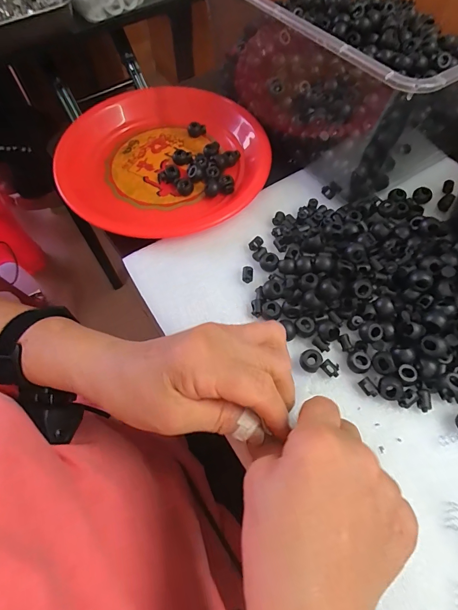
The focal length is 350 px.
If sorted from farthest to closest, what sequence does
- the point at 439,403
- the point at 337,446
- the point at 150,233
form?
the point at 150,233 → the point at 439,403 → the point at 337,446

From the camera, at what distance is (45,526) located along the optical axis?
0.209m

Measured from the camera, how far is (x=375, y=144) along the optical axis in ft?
1.108

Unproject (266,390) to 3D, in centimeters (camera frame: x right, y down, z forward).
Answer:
(2.2, 5.0, 21.4)

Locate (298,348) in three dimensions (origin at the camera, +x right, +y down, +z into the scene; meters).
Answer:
(0.057, 0.035, 0.293)

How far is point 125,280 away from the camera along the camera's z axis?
1.146 metres

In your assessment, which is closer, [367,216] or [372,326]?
[372,326]

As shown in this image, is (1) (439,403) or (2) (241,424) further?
(1) (439,403)

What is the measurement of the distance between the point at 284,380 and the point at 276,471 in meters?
0.061

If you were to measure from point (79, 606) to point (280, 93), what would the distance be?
1.423ft

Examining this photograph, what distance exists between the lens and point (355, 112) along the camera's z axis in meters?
0.336

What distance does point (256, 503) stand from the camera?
186mm

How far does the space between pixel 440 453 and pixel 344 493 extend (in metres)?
0.128

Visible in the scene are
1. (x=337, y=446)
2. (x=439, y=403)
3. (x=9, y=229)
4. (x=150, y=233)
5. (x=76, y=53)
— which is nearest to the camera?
(x=337, y=446)

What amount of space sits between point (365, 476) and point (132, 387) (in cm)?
13.7

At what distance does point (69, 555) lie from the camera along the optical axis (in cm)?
20.9

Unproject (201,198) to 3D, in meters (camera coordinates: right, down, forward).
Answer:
(-0.030, -0.117, 0.373)

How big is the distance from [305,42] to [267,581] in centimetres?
44.0

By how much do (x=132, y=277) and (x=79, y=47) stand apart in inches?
19.07

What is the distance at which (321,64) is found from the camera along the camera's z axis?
1.120 feet

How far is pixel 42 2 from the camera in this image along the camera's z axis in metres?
0.485

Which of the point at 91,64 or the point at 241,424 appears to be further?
the point at 91,64

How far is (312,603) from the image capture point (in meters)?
0.159
